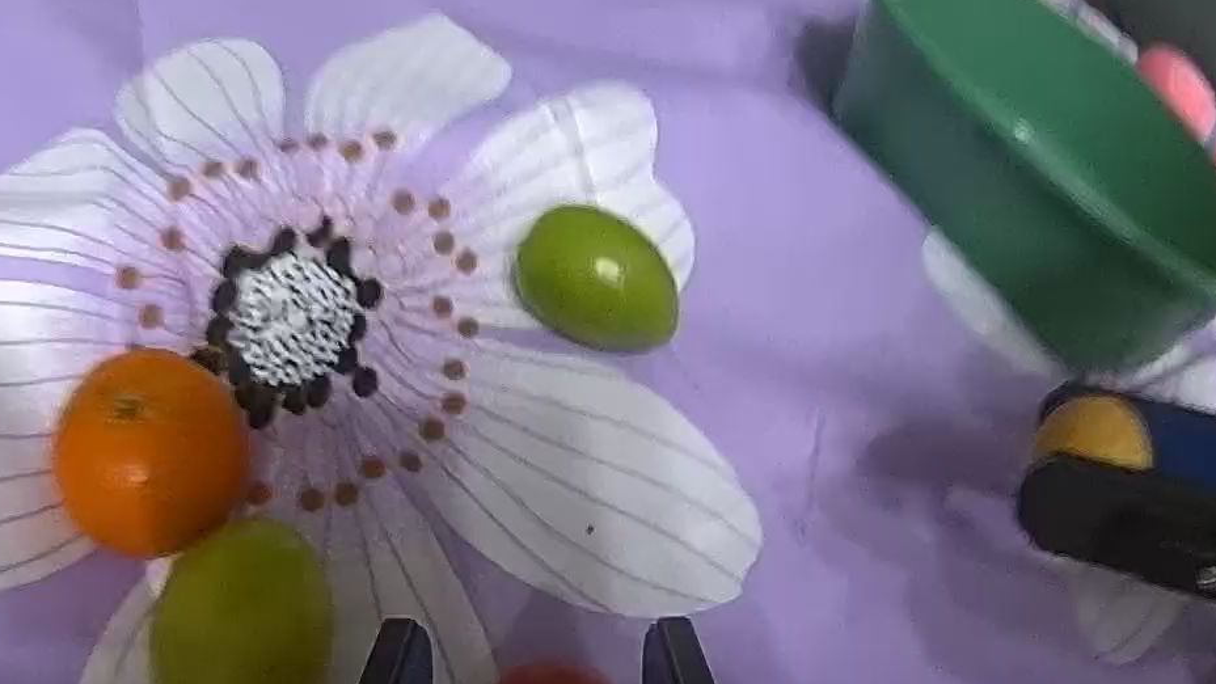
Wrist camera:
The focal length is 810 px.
Tell me the distance from the viewpoint to the green bowl. I need it in m. Answer: 0.216 m
The green fruit located at (594, 282) less wide than 0.03 m? Reply YES or NO. Answer: NO
Measure the green fruit located at (594, 282) to the green bowl located at (929, 87), straight line. I need it in m. Answer: 0.130 m
